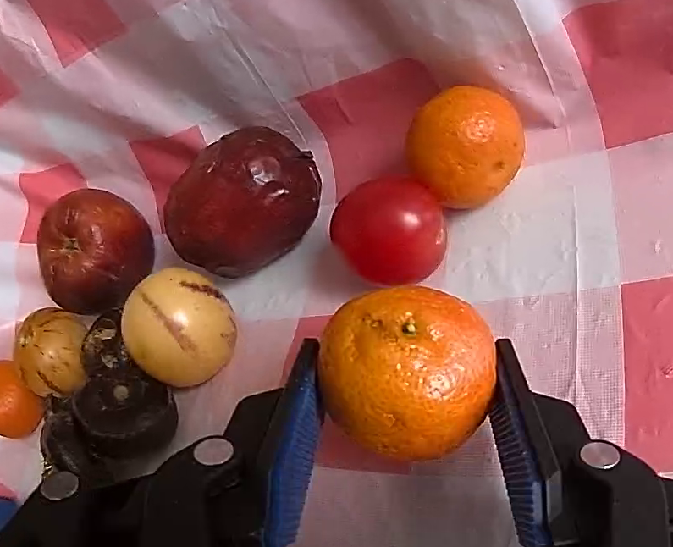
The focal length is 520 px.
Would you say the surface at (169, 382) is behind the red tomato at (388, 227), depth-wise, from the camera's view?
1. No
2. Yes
2

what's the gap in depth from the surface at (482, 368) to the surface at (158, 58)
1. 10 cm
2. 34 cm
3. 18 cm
1

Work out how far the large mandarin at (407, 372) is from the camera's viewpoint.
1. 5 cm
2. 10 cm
2

